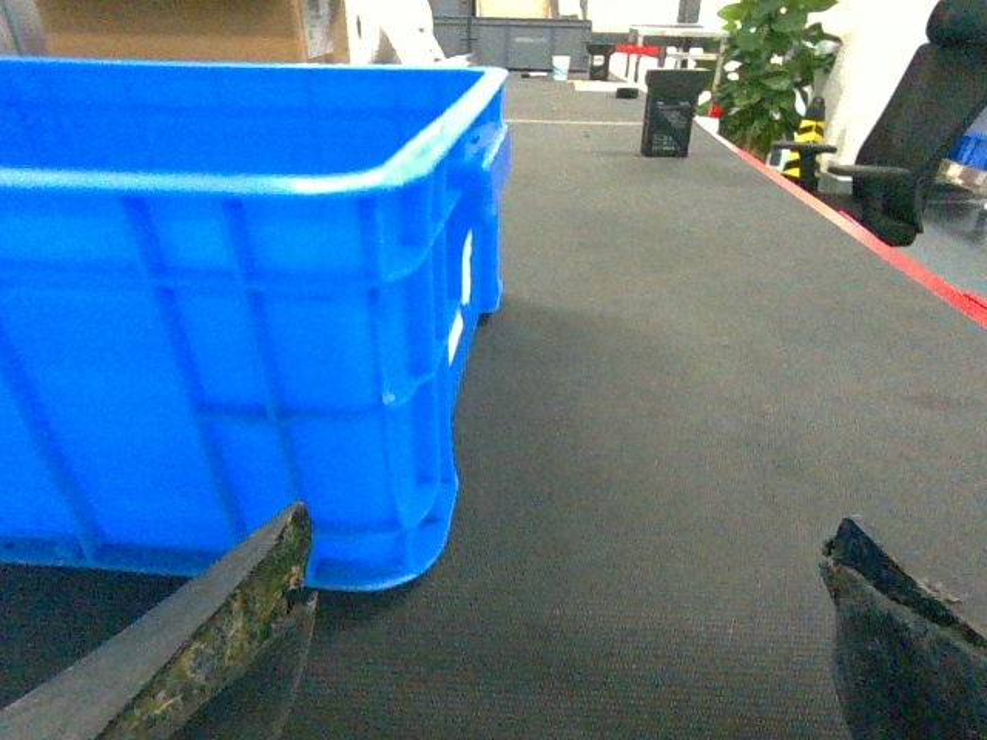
how far is the ribbed blue crate at 249,253 off the gripper centerline, left or right?
Left by 82 millimetres
How much does the wrist need to advance for the fingertips to be even with the ribbed blue crate at 249,253?
92 millimetres
What is the up/down distance the TCP must travel in the tool frame to align with the ribbed blue crate at 249,253?
Up by 15 millimetres
